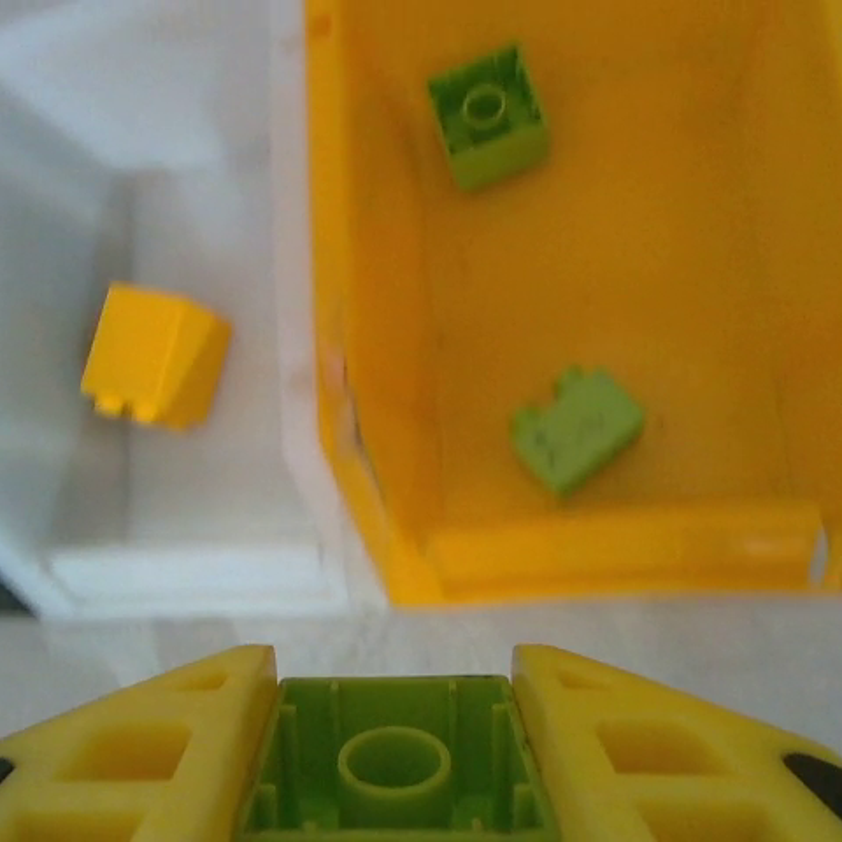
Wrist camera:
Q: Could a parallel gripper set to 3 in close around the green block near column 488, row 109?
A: yes
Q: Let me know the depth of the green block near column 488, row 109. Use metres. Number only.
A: 0.215
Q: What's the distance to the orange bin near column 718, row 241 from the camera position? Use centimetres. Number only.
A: 20.5
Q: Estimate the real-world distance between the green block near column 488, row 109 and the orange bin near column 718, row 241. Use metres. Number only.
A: 0.081
